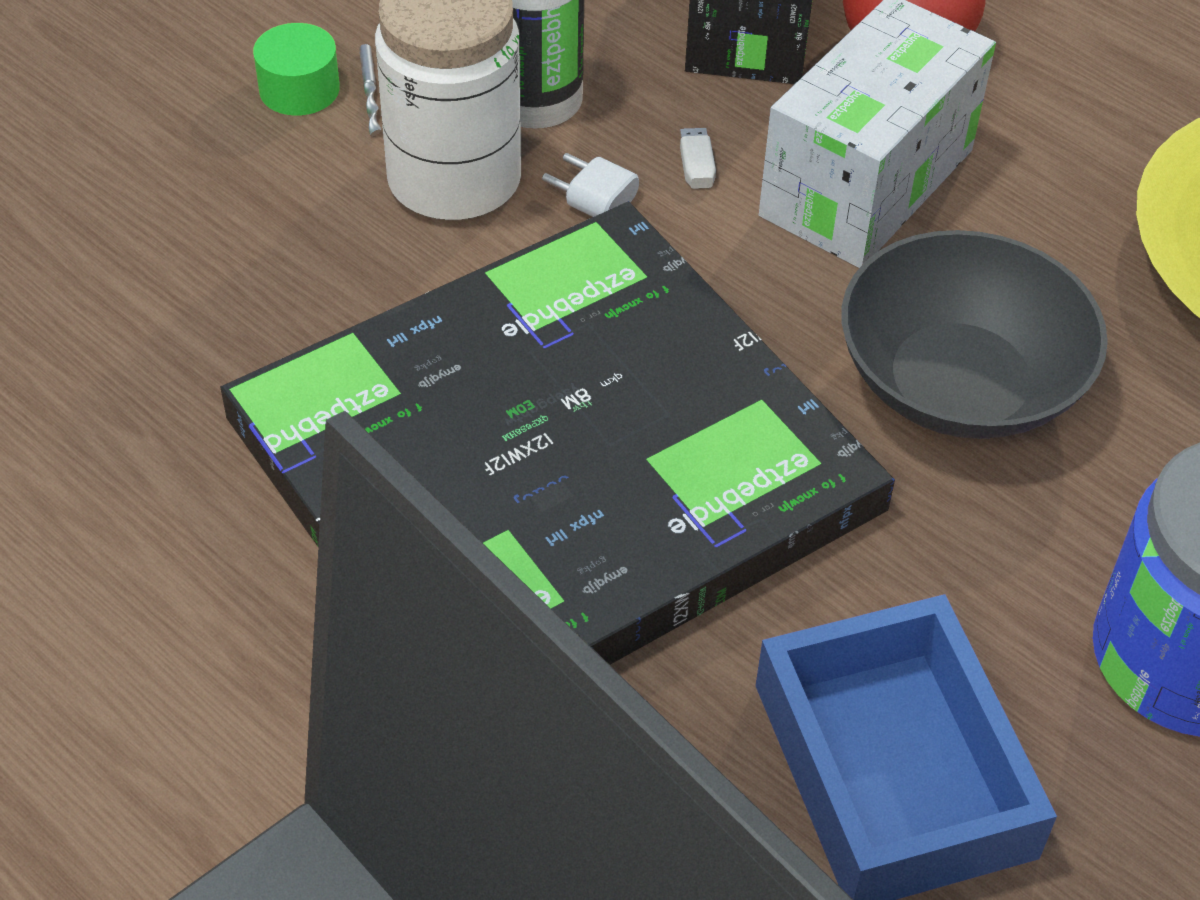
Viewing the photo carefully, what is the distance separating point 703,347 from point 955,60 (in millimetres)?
206

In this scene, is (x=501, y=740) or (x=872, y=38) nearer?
(x=501, y=740)

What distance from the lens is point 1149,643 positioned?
816mm

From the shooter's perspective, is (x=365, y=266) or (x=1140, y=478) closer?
(x=1140, y=478)

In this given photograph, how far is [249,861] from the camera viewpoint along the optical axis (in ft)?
2.587

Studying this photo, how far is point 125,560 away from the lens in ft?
2.934

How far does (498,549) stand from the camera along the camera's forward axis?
2.859ft

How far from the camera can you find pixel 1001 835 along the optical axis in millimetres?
780

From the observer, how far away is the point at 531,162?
3.491ft

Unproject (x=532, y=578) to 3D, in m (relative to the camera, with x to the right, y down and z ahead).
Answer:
(-0.029, 0.056, 0.862)

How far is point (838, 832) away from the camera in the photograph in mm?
783

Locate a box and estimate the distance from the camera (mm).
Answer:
(582, 429), 916 mm

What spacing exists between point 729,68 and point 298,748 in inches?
18.76

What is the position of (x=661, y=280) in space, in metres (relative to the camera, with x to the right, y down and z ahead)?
(0.030, -0.083, 0.976)

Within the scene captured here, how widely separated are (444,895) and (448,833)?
3.8 centimetres

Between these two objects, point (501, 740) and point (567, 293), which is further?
point (567, 293)

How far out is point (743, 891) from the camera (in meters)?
0.577

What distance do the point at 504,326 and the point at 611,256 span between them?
71mm
